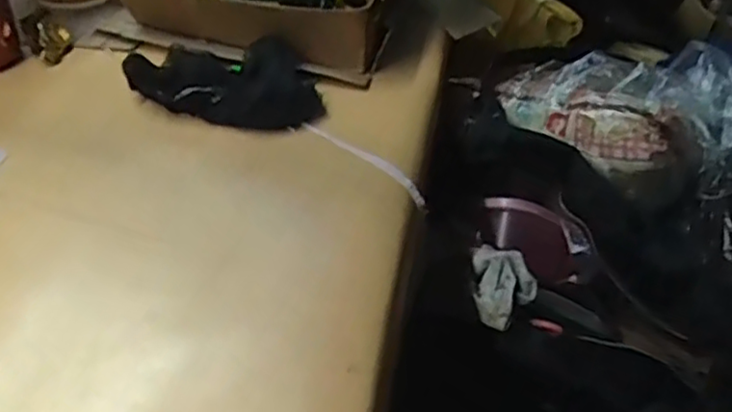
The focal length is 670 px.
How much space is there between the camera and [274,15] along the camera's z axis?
54.8 centimetres

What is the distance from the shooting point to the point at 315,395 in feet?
1.13

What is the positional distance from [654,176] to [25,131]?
0.51 metres

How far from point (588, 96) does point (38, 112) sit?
0.46m

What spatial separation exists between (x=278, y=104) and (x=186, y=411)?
25.4 centimetres

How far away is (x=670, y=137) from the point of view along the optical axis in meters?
0.56

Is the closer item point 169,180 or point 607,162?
point 169,180

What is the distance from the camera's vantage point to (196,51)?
55.8 cm

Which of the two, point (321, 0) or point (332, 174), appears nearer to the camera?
point (332, 174)

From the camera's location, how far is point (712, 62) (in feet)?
1.84

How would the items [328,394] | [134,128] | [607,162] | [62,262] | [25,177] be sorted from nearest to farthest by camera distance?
[328,394] < [62,262] < [25,177] < [134,128] < [607,162]

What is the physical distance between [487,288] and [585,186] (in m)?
0.14

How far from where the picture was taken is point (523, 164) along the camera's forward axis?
1.950ft

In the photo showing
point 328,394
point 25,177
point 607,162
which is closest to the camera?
point 328,394

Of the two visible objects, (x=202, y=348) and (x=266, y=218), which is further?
(x=266, y=218)

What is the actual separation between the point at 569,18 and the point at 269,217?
561mm

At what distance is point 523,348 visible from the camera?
0.54 meters

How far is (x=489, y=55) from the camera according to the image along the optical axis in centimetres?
70.1

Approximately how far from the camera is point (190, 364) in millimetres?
346

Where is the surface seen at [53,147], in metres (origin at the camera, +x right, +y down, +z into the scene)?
(-0.224, -0.042, 0.480)

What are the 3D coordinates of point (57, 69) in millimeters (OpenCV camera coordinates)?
(-255, -113, 554)

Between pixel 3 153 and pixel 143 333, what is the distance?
20.0cm

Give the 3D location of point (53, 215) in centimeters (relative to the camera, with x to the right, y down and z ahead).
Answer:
(-20.0, 0.6, 42.8)
